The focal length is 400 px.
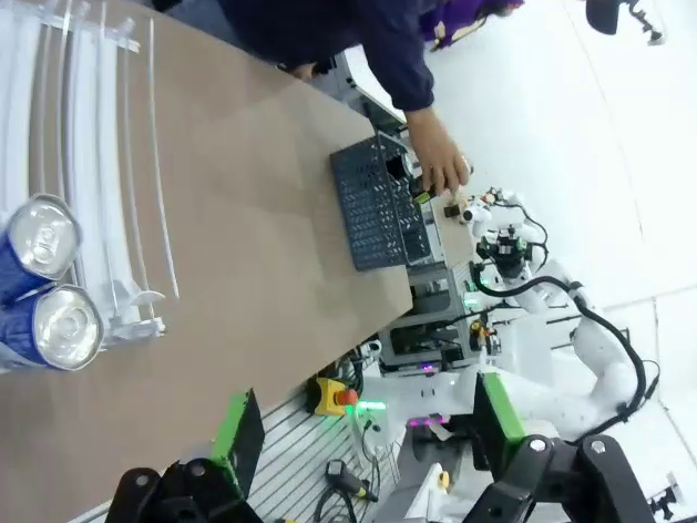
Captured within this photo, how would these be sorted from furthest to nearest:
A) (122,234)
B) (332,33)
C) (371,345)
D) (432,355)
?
1. (432,355)
2. (371,345)
3. (332,33)
4. (122,234)

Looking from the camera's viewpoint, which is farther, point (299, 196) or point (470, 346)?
point (470, 346)

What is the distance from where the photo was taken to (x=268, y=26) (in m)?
0.68

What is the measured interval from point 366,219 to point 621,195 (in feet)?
11.81

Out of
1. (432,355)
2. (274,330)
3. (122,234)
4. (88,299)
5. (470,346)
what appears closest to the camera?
(88,299)

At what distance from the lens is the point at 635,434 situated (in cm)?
283.3

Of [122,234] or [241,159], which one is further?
[241,159]

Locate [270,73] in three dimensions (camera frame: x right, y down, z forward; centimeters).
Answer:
(-15.4, -37.3, 72.7)

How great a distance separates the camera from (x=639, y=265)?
10.564 ft

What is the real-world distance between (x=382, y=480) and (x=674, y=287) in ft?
12.29

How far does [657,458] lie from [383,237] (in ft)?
11.51

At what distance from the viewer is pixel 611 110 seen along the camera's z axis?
10.601 ft

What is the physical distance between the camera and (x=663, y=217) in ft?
10.09

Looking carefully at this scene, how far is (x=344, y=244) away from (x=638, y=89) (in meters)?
4.07

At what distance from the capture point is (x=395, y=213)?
0.84m

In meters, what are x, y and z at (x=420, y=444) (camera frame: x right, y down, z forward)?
(0.651, 1.662, 3.337)

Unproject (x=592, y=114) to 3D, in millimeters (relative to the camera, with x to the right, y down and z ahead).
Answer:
(2427, -1506, 3325)

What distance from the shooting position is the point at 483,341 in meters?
2.71

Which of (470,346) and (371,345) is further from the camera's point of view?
(470,346)

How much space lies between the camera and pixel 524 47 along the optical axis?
139.14 inches

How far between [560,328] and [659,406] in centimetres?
152.5

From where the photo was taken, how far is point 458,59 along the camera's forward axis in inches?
151.29

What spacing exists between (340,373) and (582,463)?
0.93 m
